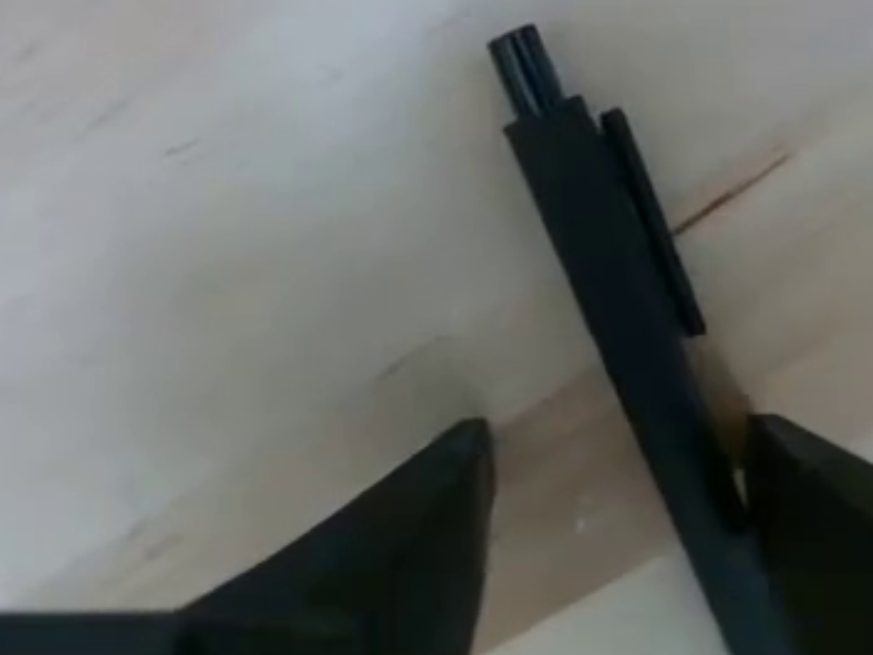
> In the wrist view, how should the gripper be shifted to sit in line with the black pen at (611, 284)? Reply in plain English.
Needs 0.1 centimetres to the left and 2.6 centimetres up to point at the black pen at (611, 284).
